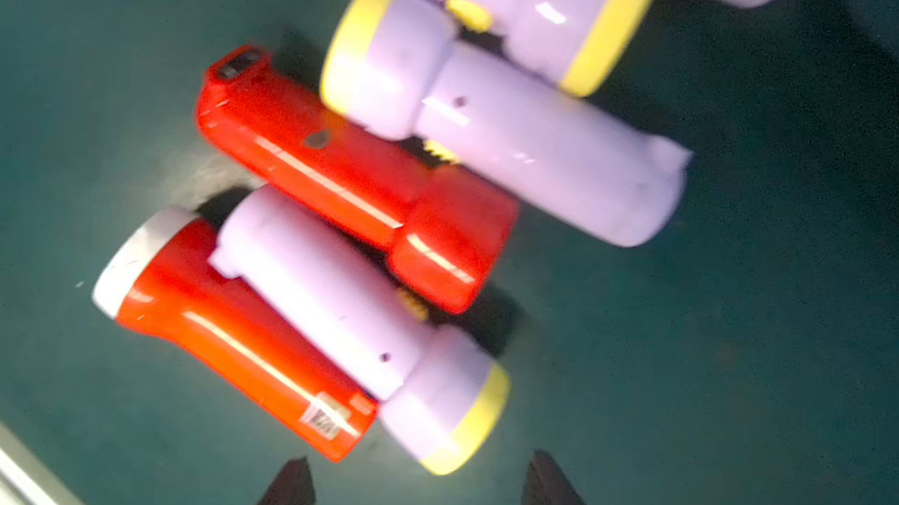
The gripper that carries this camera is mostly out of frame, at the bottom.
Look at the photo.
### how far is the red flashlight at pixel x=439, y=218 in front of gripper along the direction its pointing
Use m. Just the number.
0.087

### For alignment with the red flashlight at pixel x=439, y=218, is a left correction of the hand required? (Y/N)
N.

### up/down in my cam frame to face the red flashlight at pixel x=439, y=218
up

